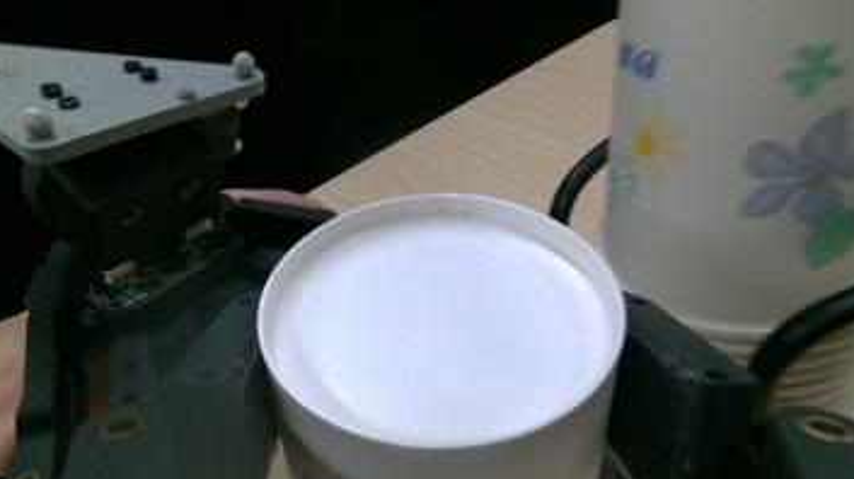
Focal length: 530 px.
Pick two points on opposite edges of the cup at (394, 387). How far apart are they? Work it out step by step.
True size: about 4.6 cm
Edges: (274, 387), (610, 387)
Size in pixels = 610 - 274 = 336 px
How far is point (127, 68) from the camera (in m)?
0.136
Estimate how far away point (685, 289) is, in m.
0.122
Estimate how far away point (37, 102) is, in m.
0.124
